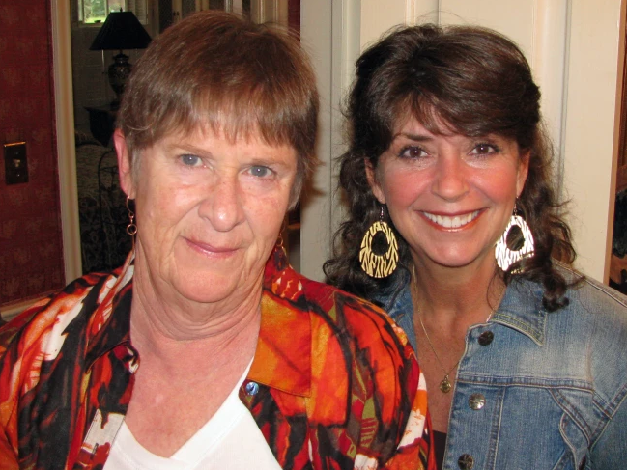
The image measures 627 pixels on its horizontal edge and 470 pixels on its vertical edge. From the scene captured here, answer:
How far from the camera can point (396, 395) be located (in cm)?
115

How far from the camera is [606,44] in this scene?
4.22ft

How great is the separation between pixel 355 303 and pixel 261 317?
0.17 metres

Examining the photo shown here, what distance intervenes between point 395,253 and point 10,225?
2.23 metres

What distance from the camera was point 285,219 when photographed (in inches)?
53.0

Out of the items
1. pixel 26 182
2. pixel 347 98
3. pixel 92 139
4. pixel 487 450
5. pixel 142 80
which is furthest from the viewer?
pixel 92 139

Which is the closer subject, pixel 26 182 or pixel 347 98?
pixel 347 98

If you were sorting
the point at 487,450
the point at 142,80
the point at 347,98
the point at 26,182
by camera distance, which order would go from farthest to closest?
the point at 26,182, the point at 347,98, the point at 487,450, the point at 142,80

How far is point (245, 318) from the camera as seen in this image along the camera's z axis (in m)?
1.24

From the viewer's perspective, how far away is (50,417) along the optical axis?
1123 millimetres

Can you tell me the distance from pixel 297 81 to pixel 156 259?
375 mm

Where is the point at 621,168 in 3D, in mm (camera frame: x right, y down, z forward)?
(1175, -254, 2564)

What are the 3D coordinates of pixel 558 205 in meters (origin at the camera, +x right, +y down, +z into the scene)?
(0.51, -0.06, 1.41)

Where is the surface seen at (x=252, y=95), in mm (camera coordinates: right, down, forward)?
(-96, -221, 1075)

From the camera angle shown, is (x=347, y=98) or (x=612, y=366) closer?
(x=612, y=366)

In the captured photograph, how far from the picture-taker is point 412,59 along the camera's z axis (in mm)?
1317

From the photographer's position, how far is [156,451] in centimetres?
115

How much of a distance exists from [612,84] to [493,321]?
0.52 m

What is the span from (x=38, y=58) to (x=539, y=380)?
8.93ft

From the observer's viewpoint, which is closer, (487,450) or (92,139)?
(487,450)

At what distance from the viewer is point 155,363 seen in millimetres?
1226

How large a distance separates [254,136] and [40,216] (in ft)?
8.15

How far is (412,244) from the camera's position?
138cm
